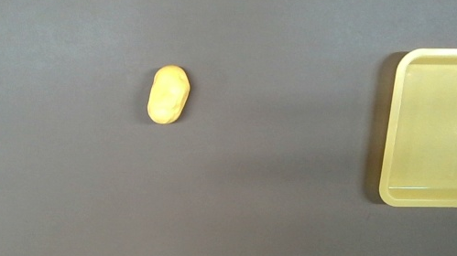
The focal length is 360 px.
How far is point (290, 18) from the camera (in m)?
0.557
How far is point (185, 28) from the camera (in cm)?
56.3
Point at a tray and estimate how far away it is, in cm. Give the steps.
Location: (431, 131)
Edges: (424, 49), (424, 206)
Apparent span = 206 - 49 = 157 px
Actual span ≈ 25.9 cm
Distance from the camera = focal length * actual span / apparent span = 360 * 25.9 / 157 = 59.4 cm
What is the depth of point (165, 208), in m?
0.630
